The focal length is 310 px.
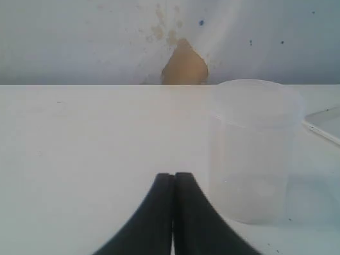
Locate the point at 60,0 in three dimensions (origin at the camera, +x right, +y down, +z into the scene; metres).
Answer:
(-0.193, -0.223, 0.546)

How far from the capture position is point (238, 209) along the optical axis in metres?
0.32

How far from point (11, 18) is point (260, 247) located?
1.789 feet

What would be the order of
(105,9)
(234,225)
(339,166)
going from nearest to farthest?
(234,225) < (339,166) < (105,9)

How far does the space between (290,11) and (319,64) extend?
0.422 ft

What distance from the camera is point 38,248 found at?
29.6cm

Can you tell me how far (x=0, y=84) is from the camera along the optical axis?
628 millimetres

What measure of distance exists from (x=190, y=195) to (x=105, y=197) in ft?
0.90

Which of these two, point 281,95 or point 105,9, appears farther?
point 105,9

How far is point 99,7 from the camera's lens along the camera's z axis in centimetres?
55.3

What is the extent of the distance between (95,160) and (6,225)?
0.404ft

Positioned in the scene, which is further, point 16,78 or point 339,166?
point 16,78

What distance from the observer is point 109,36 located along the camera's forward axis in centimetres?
58.0

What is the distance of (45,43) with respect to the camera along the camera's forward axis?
1.922 ft

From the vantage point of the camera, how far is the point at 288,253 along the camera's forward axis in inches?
11.63

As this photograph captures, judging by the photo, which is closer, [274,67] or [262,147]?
[262,147]

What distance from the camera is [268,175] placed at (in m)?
0.30

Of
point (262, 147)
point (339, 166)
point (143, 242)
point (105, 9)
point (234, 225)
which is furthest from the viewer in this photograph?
point (105, 9)

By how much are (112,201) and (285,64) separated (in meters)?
0.45

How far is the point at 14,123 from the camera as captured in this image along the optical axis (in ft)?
1.61

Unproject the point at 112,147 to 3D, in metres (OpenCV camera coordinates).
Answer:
(-0.080, 0.028, 0.436)

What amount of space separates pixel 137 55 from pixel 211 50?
14.3 cm

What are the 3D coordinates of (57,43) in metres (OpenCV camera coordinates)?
(-0.212, -0.158, 0.586)
